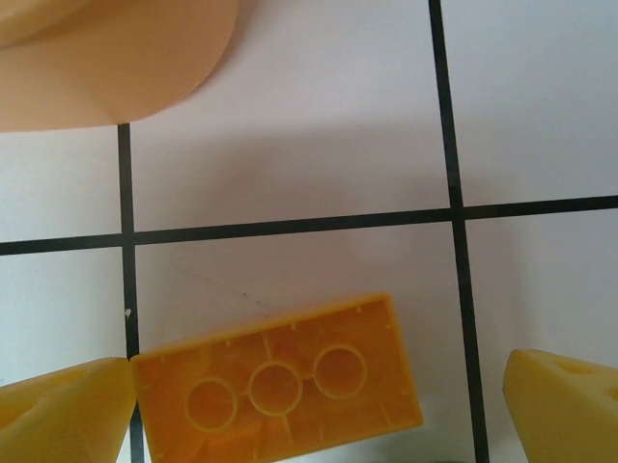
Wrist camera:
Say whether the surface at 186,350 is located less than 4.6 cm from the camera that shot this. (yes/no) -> no
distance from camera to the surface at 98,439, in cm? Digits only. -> 7.9
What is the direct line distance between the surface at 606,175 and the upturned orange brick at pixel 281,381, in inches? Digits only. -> 4.4
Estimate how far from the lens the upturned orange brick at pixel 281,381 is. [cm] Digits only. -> 9.2
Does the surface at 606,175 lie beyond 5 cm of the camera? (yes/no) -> yes
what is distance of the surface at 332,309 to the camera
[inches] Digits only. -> 3.6
